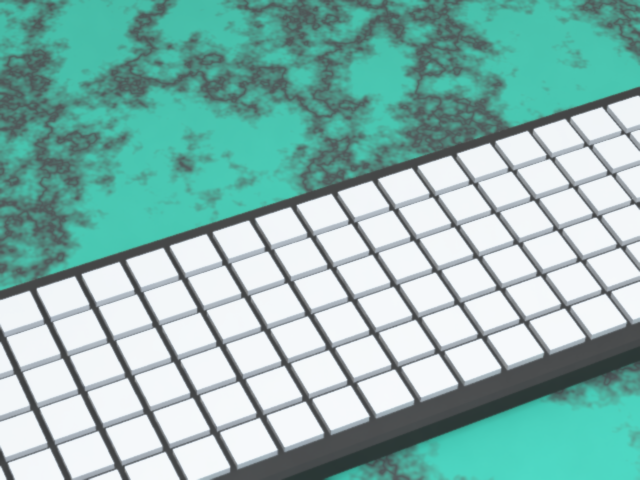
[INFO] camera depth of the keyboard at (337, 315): 28.3 in
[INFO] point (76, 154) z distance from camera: 31.5 in
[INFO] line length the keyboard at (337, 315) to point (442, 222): 2.7 in
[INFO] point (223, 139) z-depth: 31.9 in
